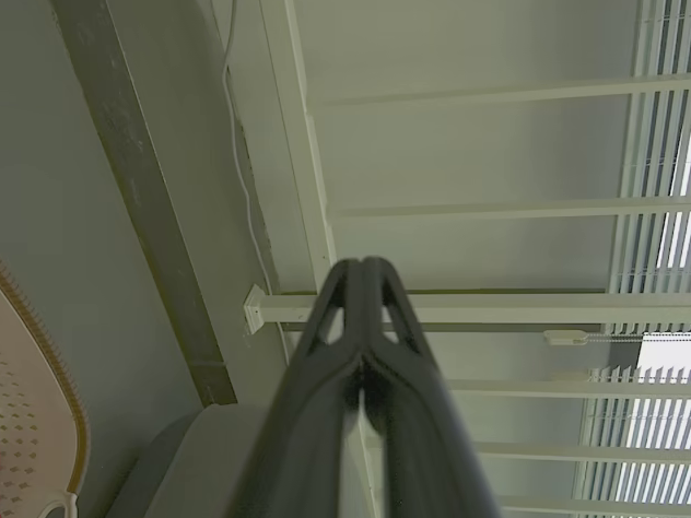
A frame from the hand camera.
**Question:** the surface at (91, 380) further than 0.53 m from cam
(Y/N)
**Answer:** Y

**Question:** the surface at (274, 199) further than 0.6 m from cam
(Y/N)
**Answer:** Y

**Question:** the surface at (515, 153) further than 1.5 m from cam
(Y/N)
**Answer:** N

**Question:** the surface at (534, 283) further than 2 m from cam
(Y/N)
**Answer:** N

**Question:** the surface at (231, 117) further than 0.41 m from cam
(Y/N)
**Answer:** Y

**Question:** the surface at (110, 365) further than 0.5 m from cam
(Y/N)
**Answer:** Y

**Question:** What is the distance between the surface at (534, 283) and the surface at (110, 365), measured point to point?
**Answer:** 0.854 m

